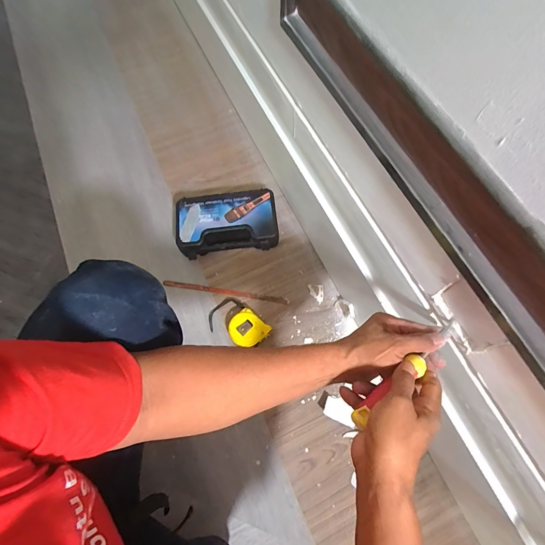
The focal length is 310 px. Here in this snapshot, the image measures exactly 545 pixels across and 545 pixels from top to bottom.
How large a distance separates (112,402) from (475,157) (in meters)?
0.38

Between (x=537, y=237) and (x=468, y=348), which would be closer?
(x=537, y=237)

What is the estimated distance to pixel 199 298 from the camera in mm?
746

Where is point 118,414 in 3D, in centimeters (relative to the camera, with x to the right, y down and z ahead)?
(-13.7, 12.6, 27.9)

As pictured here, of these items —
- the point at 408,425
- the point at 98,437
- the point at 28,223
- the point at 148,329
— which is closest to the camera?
the point at 98,437

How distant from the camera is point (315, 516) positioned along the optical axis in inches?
23.05

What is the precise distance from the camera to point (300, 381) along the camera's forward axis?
0.37 m

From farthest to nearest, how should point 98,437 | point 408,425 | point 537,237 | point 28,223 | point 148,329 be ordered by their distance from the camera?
point 28,223, point 148,329, point 408,425, point 98,437, point 537,237

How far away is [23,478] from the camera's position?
204 mm

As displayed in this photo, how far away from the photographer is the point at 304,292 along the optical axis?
2.430 feet

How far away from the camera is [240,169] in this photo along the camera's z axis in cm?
87.7

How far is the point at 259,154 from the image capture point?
884mm

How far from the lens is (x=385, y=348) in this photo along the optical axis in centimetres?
36.2

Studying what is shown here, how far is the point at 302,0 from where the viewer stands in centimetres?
42.3

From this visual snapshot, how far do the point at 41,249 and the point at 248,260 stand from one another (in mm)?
536

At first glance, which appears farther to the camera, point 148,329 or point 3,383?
point 148,329

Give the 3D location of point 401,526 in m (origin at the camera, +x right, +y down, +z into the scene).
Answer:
(0.109, 0.214, 0.264)

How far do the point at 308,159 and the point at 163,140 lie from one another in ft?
1.81

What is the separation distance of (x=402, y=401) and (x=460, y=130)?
25.8 cm

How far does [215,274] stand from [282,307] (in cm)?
18.8

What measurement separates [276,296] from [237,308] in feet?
0.31

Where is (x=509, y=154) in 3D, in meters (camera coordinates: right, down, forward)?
(0.184, -0.092, 0.243)

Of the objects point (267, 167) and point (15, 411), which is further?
point (267, 167)
